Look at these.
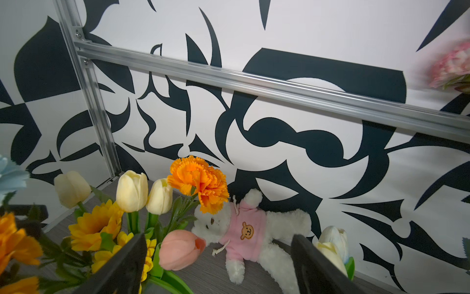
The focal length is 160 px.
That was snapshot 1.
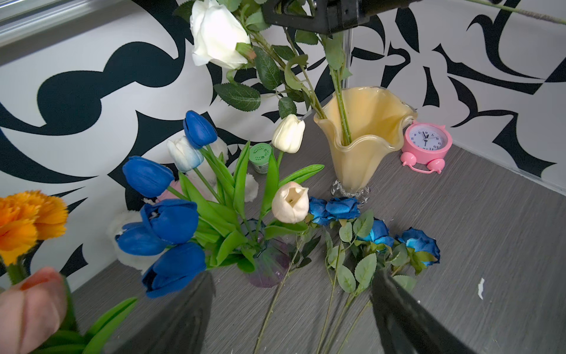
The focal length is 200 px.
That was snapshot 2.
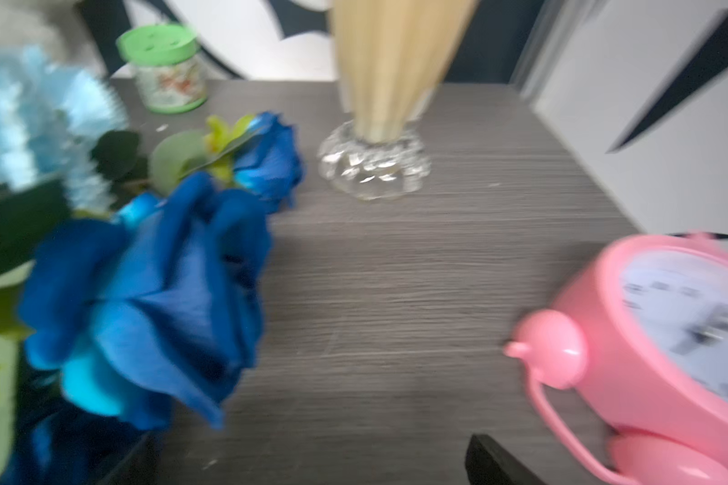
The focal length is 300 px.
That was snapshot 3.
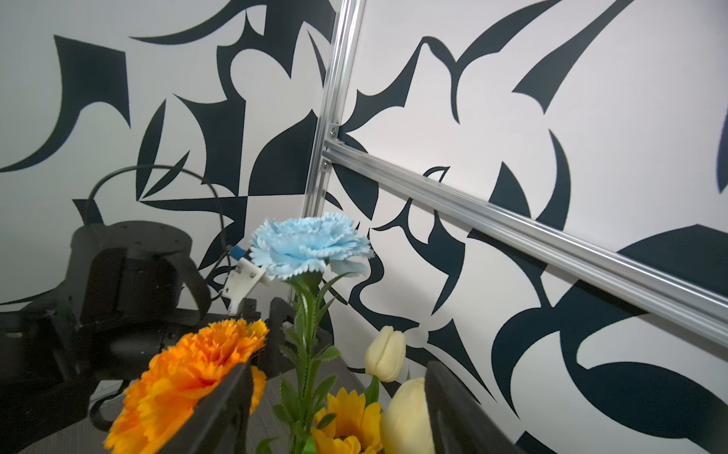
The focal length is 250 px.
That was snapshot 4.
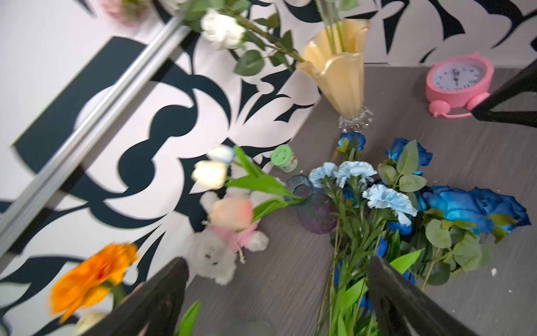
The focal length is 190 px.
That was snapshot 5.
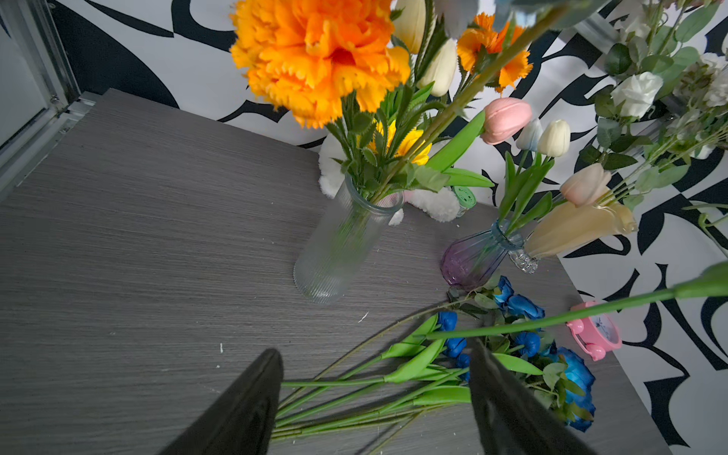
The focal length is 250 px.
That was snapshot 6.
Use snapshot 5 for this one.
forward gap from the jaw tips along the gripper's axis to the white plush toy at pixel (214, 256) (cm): 24.8
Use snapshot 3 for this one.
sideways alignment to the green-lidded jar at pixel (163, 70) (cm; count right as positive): -15.3
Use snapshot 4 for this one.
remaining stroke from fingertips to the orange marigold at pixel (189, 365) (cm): 2.1
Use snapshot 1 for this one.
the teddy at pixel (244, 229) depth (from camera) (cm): 42.3
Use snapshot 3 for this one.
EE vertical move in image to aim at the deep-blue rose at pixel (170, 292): up
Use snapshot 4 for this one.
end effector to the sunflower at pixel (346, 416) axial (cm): 5.8
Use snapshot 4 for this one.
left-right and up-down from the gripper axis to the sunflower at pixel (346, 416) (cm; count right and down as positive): [-0.4, 13.0]
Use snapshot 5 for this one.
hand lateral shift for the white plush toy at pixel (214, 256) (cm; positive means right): -14.3
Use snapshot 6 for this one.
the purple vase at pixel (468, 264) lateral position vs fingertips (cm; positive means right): 17.8
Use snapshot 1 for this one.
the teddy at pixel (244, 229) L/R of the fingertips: right
